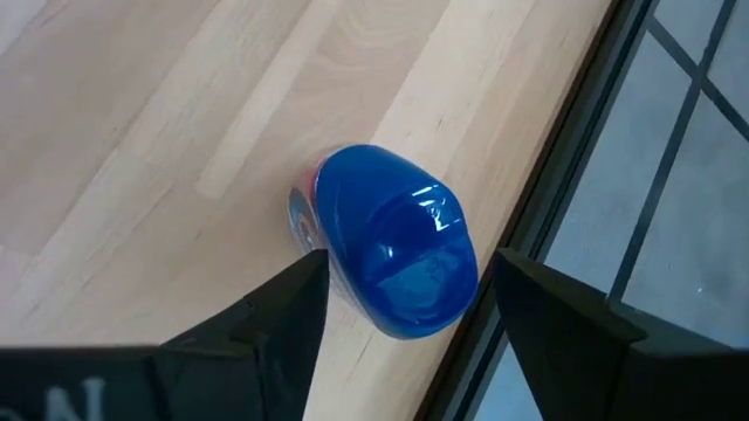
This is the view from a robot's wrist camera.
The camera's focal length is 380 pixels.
longest extent of the wide blue-capped bottle at pixel <392, 239> = 2.6 inches
width across the wide blue-capped bottle at pixel <392, 239> = 1.7 inches
